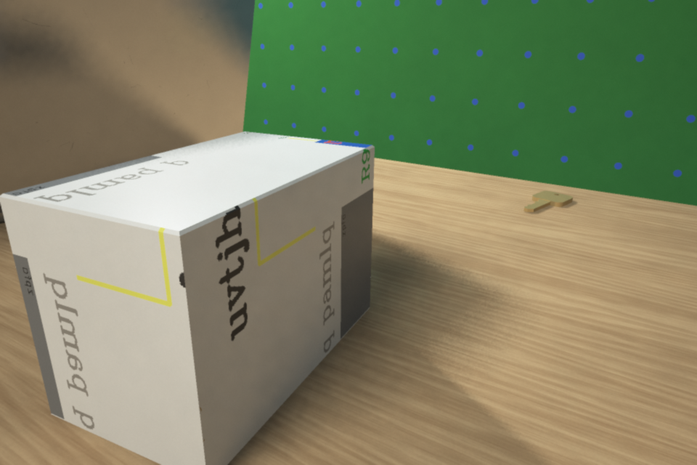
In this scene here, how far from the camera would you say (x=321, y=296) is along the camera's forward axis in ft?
0.62

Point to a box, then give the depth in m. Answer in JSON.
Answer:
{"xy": [193, 286], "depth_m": 0.123}

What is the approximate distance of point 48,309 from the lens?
0.15 m

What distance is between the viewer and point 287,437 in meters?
0.16

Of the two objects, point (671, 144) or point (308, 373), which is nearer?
point (308, 373)

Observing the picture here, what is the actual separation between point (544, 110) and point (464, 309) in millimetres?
399

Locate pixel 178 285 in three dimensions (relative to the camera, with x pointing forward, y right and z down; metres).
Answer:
(0.121, -0.040, 0.012)

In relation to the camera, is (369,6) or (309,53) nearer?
(369,6)

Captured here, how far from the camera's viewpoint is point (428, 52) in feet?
2.01

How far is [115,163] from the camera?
0.37m

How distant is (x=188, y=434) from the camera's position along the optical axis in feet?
0.45

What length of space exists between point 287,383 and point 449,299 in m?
0.10

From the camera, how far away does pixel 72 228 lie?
132 mm

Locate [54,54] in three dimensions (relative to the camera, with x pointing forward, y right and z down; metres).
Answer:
(0.311, -0.177, -0.107)

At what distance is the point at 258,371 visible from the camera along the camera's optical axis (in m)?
0.16

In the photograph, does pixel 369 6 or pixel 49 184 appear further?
pixel 369 6

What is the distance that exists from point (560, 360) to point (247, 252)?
13.2 centimetres

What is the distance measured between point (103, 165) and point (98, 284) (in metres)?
0.27
